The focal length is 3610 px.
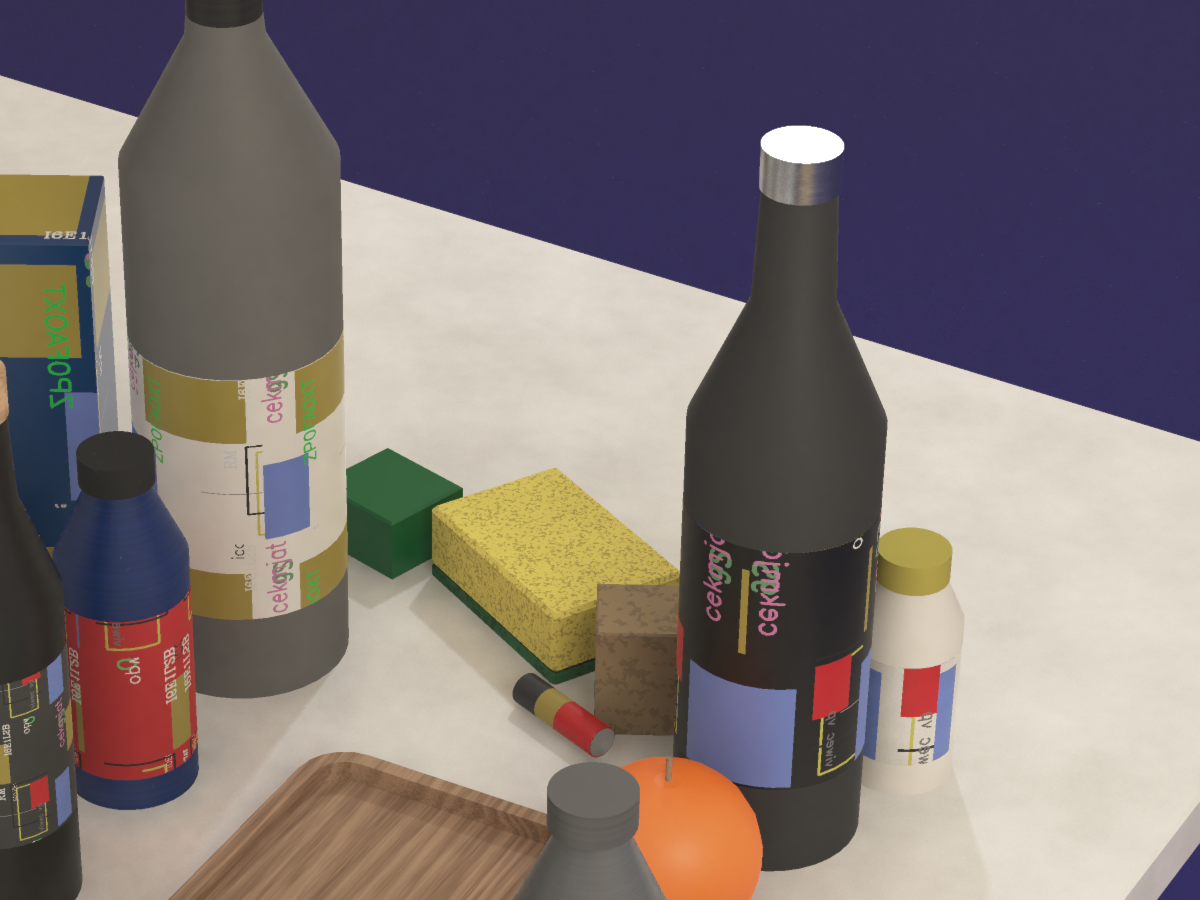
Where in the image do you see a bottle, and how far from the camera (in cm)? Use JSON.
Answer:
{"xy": [912, 665], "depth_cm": 143.6}

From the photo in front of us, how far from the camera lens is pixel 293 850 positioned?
1.426 meters

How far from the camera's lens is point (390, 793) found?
4.786ft

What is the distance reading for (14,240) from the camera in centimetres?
145.9

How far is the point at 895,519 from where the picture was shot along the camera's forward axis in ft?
5.408

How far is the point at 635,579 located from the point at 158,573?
0.757 ft

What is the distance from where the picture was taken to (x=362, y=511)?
159.2 cm

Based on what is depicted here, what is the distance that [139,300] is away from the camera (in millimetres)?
1438

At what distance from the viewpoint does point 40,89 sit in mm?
2010

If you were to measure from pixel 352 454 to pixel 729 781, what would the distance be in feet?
1.217

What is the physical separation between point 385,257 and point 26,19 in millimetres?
1870

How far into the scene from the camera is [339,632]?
1.535 m

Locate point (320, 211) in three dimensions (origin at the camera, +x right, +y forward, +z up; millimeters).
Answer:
(-110, 1421, 94)

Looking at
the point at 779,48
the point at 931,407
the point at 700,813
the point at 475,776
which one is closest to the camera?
the point at 700,813

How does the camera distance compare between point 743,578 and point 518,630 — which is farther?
point 518,630

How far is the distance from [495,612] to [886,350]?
1.034ft

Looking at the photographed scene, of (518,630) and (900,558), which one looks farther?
(518,630)

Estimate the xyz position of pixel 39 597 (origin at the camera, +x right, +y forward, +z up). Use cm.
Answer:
(-20.5, 132.2, -5.4)
